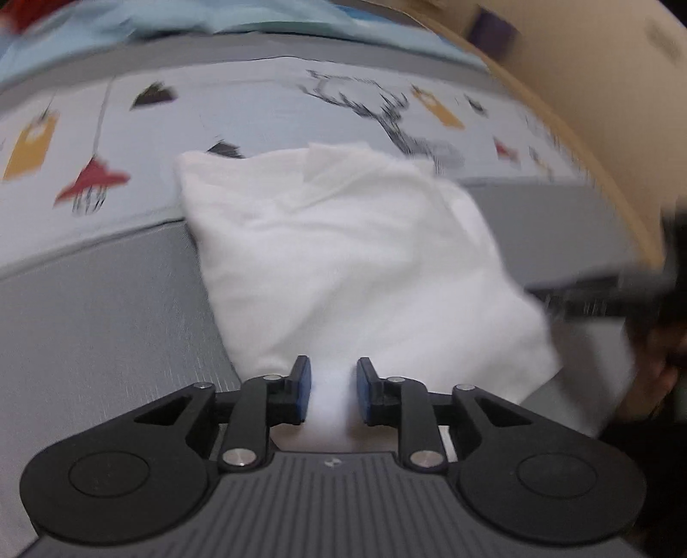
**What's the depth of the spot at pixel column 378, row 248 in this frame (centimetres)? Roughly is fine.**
19

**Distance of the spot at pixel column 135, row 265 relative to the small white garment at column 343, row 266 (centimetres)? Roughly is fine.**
15

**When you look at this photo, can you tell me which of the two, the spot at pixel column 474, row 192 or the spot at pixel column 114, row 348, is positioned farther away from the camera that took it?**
spot at pixel column 474, row 192

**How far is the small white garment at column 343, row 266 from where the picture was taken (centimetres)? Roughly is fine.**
18

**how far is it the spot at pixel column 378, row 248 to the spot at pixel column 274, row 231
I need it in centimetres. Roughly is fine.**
6

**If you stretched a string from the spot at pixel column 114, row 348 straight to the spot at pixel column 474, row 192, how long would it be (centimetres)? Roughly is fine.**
41

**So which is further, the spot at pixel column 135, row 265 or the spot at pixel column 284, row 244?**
spot at pixel column 135, row 265

